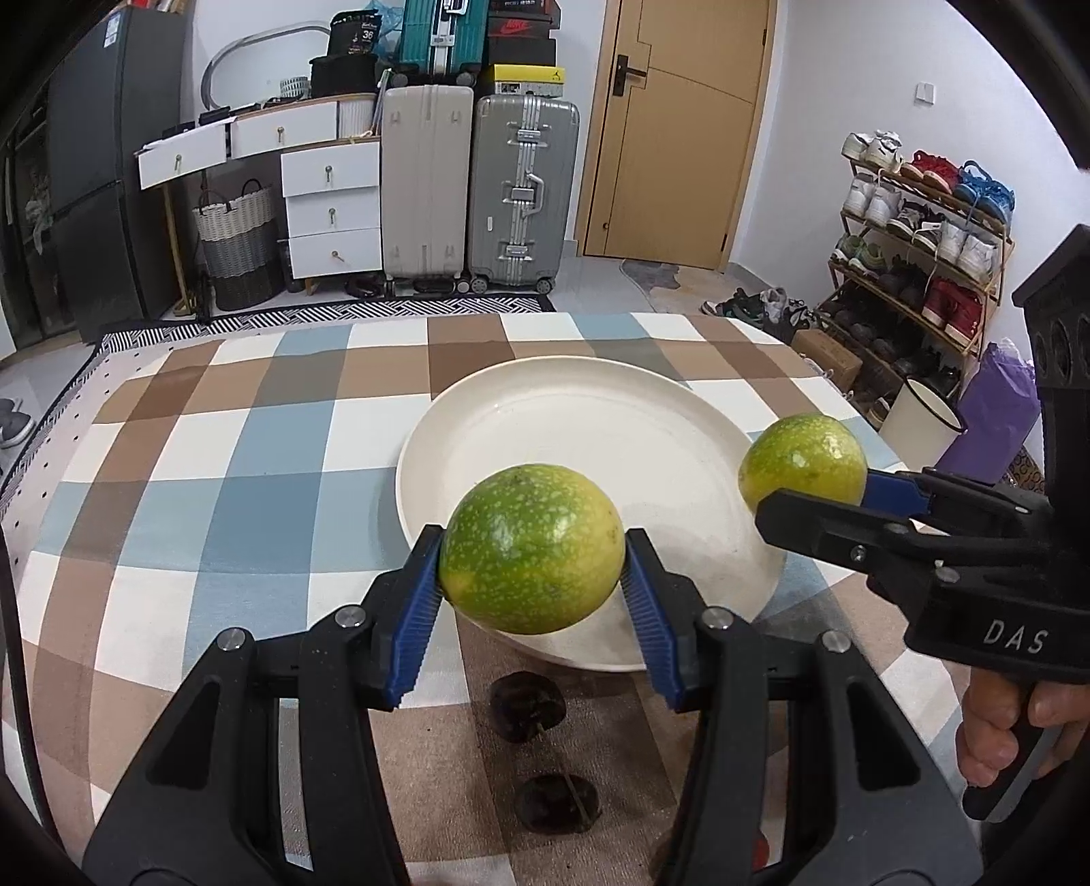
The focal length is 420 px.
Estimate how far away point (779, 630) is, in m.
0.202
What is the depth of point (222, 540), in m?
0.205
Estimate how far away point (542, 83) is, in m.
1.314
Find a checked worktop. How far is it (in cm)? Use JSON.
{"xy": [204, 477], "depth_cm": 23.7}
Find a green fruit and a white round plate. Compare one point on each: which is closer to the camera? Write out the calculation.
Green fruit: pixel (531, 548), depth ≈ 9.4 cm
White round plate: pixel (578, 423), depth ≈ 31.6 cm
Depths: 9.4 < 31.6
Closer to the camera: green fruit
